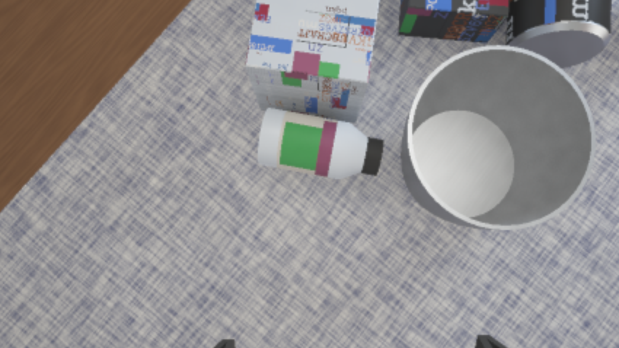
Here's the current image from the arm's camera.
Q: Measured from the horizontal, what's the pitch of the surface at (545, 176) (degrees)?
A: 80 deg.
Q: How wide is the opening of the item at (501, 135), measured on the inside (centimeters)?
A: 12.1 centimeters.
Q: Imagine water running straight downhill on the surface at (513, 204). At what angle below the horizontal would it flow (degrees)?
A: 78 deg.
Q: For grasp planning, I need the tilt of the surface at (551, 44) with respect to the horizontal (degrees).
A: 90 deg.
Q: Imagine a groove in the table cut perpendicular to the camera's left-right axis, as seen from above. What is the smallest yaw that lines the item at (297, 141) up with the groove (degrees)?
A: 77 deg.
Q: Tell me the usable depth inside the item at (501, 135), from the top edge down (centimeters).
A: 8.4 centimeters.
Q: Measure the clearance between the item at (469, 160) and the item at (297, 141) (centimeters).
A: 1.4 centimeters.
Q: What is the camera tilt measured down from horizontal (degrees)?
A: 79 deg.
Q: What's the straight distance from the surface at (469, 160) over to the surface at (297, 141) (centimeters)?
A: 15.3 centimeters.
